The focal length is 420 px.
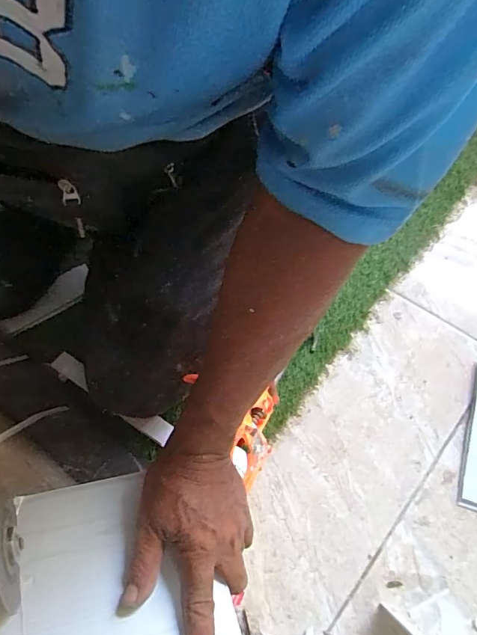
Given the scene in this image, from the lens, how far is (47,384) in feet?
1.855

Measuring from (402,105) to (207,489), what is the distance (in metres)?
0.300

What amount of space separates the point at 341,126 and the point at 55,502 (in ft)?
1.187

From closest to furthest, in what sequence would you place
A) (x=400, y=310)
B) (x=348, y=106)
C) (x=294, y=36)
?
1. (x=294, y=36)
2. (x=348, y=106)
3. (x=400, y=310)

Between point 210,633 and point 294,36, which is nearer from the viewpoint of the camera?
point 294,36

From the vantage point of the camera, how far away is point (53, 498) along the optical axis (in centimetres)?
35.6

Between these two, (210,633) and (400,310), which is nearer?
(210,633)

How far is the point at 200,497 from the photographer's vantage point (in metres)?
0.345

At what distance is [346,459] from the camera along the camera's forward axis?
0.552 meters

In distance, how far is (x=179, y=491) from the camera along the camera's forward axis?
0.340 meters

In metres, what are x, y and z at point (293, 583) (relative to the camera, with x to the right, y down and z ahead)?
(0.066, 0.325, 0.489)

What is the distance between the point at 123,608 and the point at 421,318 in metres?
0.532

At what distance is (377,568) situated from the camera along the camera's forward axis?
0.502 m

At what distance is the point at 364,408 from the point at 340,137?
0.426 meters

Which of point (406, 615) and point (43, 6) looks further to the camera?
point (406, 615)

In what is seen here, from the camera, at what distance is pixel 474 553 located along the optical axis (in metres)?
0.514

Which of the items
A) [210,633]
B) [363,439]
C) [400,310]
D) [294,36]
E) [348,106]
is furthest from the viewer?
[400,310]

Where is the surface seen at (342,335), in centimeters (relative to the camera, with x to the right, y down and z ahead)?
(14.8, 3.0, 62.3)

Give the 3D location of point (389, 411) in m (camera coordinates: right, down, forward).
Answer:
(0.204, 0.133, 0.583)

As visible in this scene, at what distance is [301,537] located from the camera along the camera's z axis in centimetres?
51.4

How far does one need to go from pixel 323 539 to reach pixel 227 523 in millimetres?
227

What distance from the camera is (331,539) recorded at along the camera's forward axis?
0.514 metres

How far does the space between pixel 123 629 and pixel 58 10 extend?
1.355 ft
